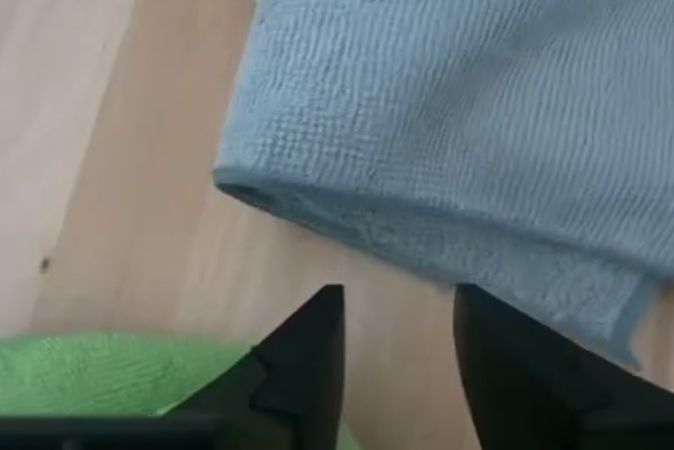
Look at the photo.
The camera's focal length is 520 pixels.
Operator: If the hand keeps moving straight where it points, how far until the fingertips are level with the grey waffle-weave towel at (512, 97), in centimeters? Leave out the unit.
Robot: 4
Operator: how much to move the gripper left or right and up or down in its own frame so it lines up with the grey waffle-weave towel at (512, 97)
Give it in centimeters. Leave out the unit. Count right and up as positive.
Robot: (3, 4)
